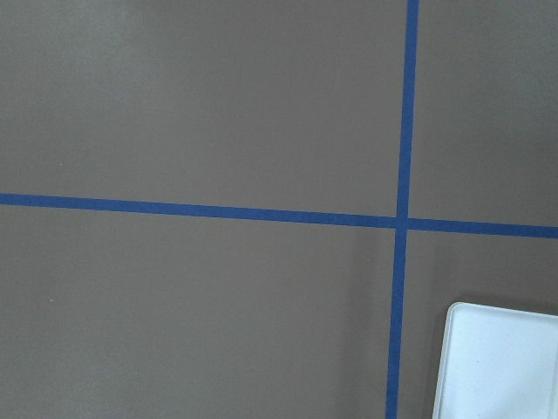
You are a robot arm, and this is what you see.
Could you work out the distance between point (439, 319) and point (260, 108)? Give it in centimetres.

about 24 centimeters

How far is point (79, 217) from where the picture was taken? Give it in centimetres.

about 37 centimeters

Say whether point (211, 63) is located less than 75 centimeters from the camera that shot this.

yes

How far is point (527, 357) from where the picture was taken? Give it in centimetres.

about 34 centimeters

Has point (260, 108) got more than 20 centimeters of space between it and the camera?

yes

